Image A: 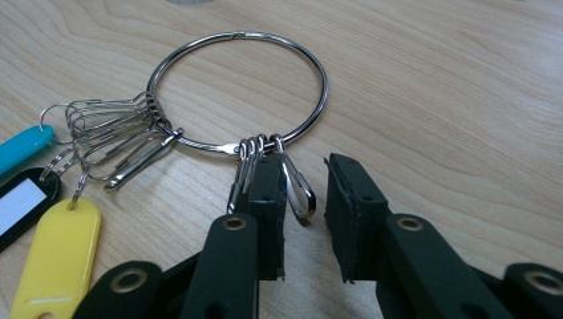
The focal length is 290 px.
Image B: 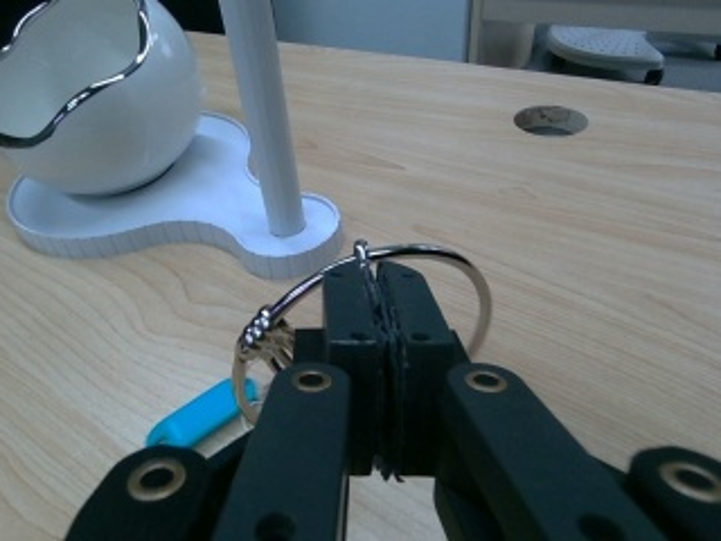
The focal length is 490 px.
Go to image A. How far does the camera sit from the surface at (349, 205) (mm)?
about 75 millimetres
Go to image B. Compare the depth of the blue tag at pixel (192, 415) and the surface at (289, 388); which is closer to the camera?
the surface at (289, 388)
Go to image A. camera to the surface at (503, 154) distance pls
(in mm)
about 128 millimetres
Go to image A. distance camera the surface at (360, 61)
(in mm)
about 159 millimetres
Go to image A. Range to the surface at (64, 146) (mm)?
about 130 millimetres
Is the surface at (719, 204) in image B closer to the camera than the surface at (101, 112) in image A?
no
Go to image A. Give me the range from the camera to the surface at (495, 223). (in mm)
about 112 millimetres
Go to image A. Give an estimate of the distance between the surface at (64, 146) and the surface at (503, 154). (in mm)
about 198 millimetres
